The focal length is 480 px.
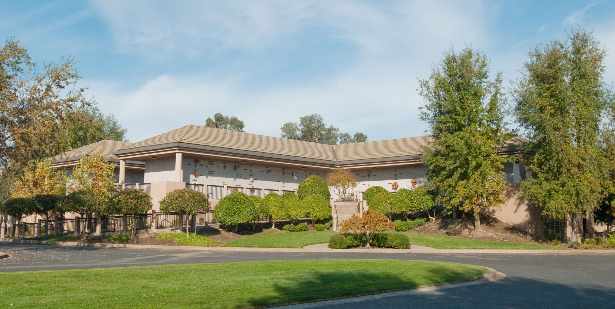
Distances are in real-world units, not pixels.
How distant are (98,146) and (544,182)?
110ft

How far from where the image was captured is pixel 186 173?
3219 cm

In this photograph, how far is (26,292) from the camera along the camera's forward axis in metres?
9.09

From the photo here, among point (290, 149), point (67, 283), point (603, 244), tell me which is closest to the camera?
point (67, 283)

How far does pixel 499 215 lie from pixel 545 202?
4.77 metres

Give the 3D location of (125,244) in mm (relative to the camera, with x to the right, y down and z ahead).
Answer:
(-9404, 4667, 24734)

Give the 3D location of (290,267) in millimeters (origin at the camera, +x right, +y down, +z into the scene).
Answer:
(-484, 3296, 13977)

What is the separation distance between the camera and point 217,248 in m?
23.3

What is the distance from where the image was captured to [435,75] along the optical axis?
29359mm

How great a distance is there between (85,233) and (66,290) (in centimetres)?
1976

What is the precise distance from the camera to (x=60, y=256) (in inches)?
752

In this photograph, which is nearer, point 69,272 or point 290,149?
point 69,272

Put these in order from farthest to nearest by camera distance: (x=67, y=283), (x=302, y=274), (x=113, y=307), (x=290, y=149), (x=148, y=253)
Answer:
(x=290, y=149)
(x=148, y=253)
(x=302, y=274)
(x=67, y=283)
(x=113, y=307)

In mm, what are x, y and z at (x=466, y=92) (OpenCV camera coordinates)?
(9156, -3577, 27578)

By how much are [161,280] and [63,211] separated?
794 inches

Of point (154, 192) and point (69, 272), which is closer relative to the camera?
point (69, 272)

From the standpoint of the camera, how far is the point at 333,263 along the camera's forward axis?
15.2 meters

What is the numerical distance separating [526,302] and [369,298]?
3.22 meters

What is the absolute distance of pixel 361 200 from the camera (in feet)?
116

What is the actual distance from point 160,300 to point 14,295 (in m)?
2.63

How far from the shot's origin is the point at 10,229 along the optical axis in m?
31.9

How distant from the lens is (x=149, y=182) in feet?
113
